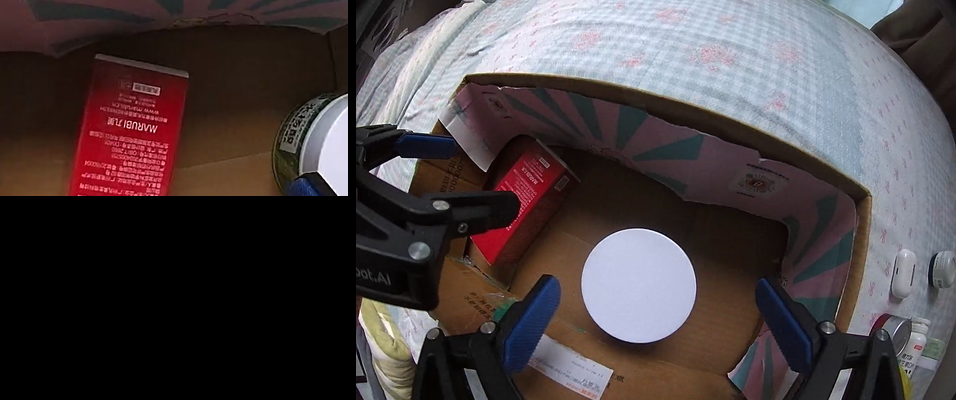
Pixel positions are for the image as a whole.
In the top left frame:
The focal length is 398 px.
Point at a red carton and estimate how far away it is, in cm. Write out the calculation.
Position in the image: (121, 179)
Opposite edges: (71, 172), (168, 191)
Apparent span = √((168 - 71)² + (191 - 172)²) = 99 px
True span ≈ 4.0 cm
Distance from the camera = focal length × true span / apparent span = 398 × 4.0 / 99 = 16.1 cm
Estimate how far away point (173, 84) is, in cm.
16.4
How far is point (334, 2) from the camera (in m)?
0.163
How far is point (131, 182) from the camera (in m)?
0.155
